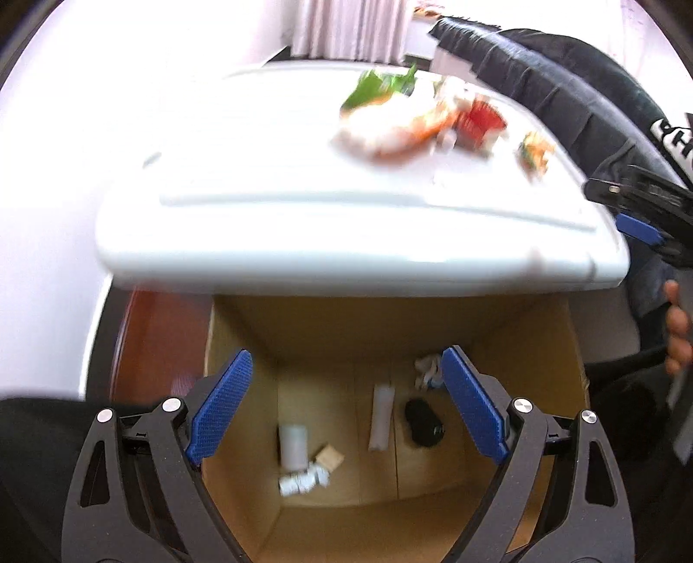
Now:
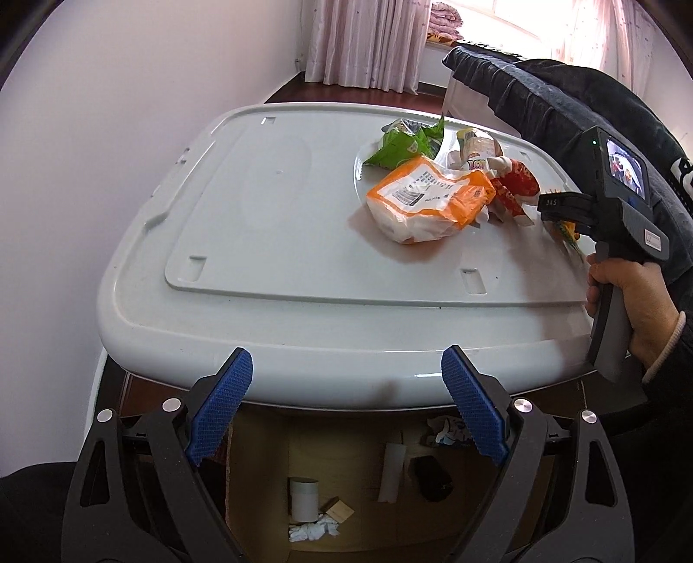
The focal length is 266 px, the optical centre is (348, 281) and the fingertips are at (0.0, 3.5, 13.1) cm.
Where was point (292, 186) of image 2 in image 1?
[277, 121]
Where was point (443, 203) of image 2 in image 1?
[407, 123]
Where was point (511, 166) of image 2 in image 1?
[472, 102]
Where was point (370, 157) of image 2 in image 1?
[347, 98]
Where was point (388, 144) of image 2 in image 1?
[361, 85]
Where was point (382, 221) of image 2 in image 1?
[355, 137]
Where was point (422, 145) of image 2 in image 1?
[393, 86]
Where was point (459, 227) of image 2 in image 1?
[419, 139]
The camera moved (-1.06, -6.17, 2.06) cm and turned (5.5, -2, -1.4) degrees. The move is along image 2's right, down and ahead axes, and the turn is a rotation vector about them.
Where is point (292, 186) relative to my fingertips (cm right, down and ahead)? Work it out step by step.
Same point in image 1: (277, 121)
Lens distortion: too large to triangulate
Estimated depth ≈ 25.4 cm
Right of the camera ≈ -5.7 cm
Down from the camera ≈ -9.6 cm
From the fingertips = (right, down, depth) − fingertips = (-5.7, -9.6, 25.4) − (0.0, 3.5, 13.1) = (-5.7, -13.1, 12.3) cm
Would the fingertips close on that exact spot? no
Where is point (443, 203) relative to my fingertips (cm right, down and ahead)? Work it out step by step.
Same point in image 1: (407, 123)
Lens distortion: too large to triangulate
Estimated depth ≈ 19.1 cm
Right of the camera ≈ 7.3 cm
Down from the camera ≈ -6.0 cm
From the fingertips = (right, down, depth) − fingertips = (7.3, -6.0, 19.1) − (0.0, 3.5, 13.1) = (7.3, -9.5, 6.0) cm
Would the fingertips close on that exact spot? no
